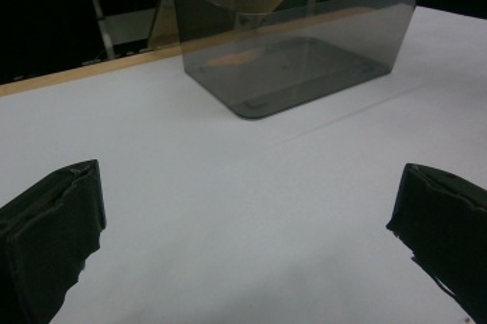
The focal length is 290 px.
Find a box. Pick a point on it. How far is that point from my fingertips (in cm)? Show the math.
Where the fingertips would meet: at (245, 181), depth ≈ 11.4 cm
Box: at (276, 51), depth ≈ 25.8 cm
Forward = object depth - fingertip depth = 25.8 - 11.4 = 14.4 cm
Right of the fingertips ≈ 4.0 cm
Down from the fingertips ≈ -10.5 cm
Total distance = √(forward² + right² + down²) = √(14.4² + 4.0² + (-10.5)²) = 18.3 cm
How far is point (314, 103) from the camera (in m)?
0.314
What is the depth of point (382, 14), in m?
0.293
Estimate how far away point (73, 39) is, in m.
1.506
